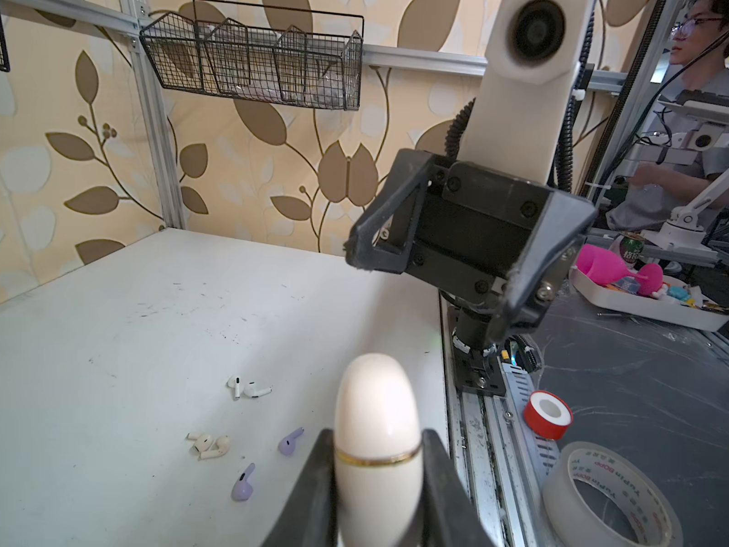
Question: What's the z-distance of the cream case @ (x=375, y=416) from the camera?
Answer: 79 mm

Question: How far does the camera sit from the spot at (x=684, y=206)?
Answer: 908 mm

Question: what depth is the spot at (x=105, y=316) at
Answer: 496 mm

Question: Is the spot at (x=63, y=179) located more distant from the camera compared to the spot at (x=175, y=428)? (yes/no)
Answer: Yes

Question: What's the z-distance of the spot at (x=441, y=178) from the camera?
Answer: 177 mm

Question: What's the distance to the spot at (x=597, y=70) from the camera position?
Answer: 539 mm

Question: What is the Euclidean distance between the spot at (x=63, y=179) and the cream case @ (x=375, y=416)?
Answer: 783 mm

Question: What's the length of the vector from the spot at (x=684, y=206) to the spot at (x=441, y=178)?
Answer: 1218 mm

